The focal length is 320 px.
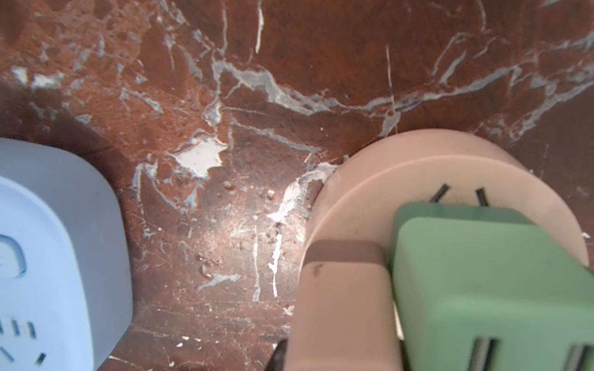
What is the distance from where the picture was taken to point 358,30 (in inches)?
4.27

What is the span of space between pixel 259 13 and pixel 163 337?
155 millimetres

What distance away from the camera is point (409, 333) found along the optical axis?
0.071 m

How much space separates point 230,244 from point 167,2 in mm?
92

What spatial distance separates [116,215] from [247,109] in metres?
0.070

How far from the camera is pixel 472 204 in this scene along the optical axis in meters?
0.095

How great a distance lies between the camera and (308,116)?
0.403ft

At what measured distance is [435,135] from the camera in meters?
0.106

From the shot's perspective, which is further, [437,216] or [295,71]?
[295,71]

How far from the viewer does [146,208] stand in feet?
0.491

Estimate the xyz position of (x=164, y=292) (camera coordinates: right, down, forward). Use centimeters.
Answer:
(-6.2, 4.8, 16.7)

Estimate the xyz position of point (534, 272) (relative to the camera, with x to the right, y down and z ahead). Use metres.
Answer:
(0.050, 0.017, 0.063)

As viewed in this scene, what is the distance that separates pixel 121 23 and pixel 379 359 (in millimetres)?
130

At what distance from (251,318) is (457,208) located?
11.5 cm

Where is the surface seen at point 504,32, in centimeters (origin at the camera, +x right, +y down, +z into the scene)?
(7.1, -4.9, 10.0)

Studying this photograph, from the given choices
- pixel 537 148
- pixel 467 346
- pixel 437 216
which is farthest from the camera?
pixel 537 148

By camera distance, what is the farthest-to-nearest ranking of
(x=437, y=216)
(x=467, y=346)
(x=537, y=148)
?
1. (x=537, y=148)
2. (x=437, y=216)
3. (x=467, y=346)

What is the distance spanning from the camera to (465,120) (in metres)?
0.113

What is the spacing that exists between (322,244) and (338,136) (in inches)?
1.64

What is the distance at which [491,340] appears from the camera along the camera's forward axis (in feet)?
0.194

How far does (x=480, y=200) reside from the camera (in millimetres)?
94

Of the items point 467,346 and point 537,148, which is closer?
point 467,346

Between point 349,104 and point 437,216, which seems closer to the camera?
point 437,216
